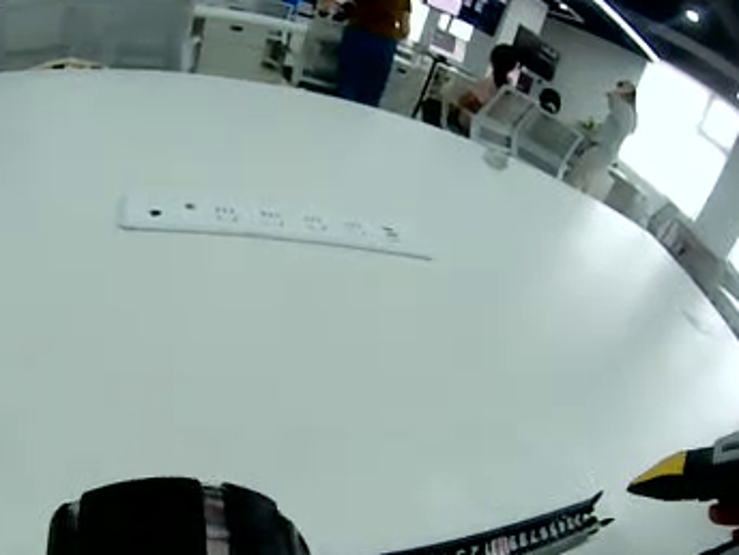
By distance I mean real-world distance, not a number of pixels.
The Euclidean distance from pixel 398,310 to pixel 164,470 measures 228 millimeters.
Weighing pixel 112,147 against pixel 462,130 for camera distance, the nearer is pixel 112,147.
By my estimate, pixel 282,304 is 320 millimeters from the camera.
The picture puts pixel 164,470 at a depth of 186 millimeters.
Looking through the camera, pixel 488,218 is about 663 millimeters away.
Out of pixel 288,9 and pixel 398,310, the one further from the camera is pixel 288,9.
